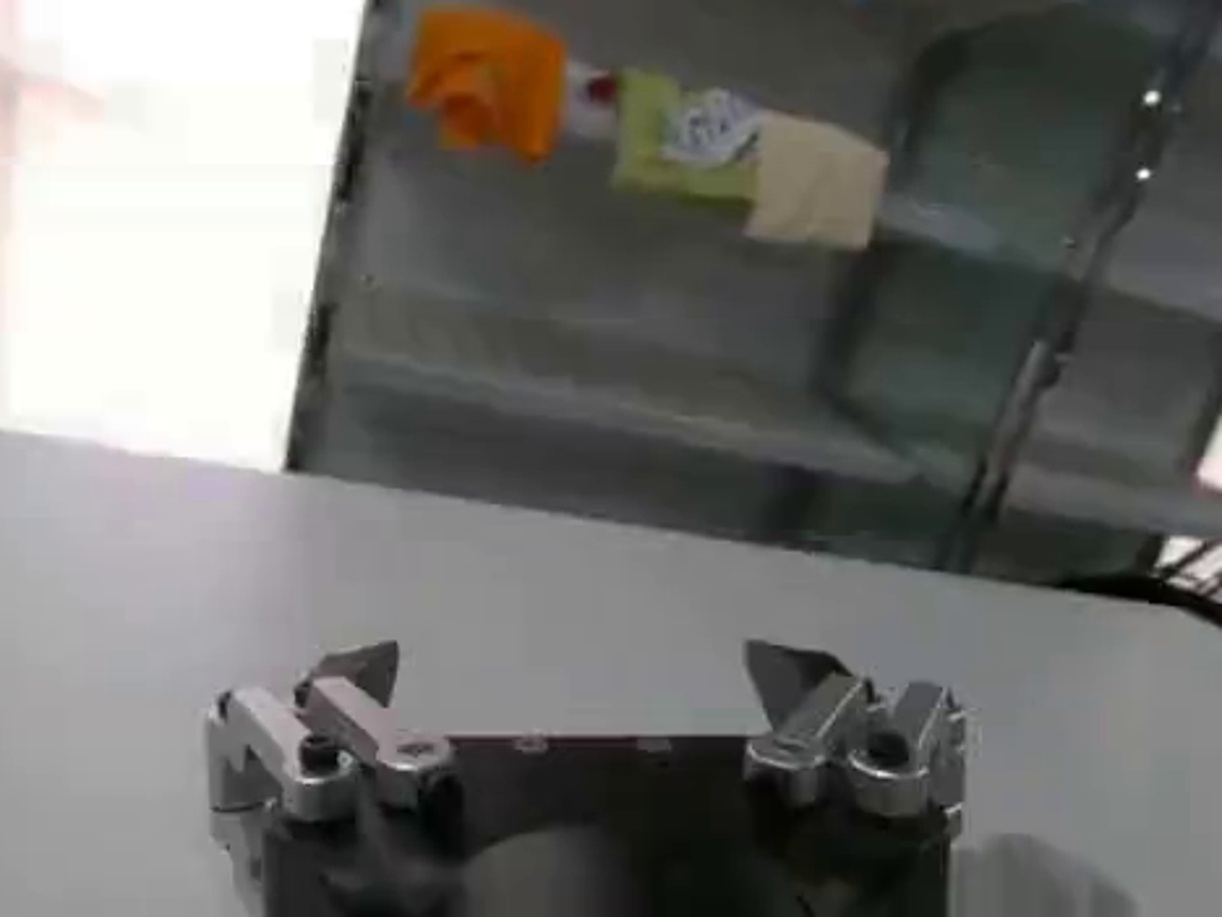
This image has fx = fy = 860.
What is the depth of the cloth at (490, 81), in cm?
101.4
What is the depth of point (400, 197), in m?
1.393
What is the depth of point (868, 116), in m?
1.514
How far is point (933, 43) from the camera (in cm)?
145.3
